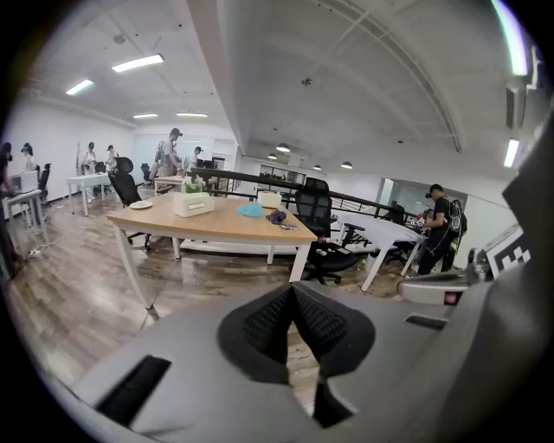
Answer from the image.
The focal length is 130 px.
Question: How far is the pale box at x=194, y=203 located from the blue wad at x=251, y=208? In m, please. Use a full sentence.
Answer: Going straight from the pale box at x=194, y=203 to the blue wad at x=251, y=208 covers 0.36 m.

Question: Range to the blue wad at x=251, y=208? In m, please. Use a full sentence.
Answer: In this image, the depth of the blue wad at x=251, y=208 is roughly 0.86 m.

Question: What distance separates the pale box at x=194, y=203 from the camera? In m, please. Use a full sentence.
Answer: As far as I can tell, the pale box at x=194, y=203 is 0.63 m from the camera.

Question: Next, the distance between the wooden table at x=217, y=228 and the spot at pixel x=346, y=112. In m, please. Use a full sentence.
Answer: The direct distance between the wooden table at x=217, y=228 and the spot at pixel x=346, y=112 works out to 4.32 m.

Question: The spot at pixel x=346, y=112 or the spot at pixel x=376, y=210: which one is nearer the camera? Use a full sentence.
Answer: When the spot at pixel x=346, y=112 and the spot at pixel x=376, y=210 are compared by distance to the camera, the closer is the spot at pixel x=376, y=210.

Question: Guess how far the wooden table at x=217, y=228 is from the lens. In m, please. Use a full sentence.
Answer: From the lens, the wooden table at x=217, y=228 is about 0.57 m away.

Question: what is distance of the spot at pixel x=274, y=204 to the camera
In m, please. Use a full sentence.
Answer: The range from the camera to the spot at pixel x=274, y=204 is 1.17 m.

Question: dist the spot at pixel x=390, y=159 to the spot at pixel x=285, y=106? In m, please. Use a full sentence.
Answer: Between the spot at pixel x=390, y=159 and the spot at pixel x=285, y=106, the distance is 4.02 m.

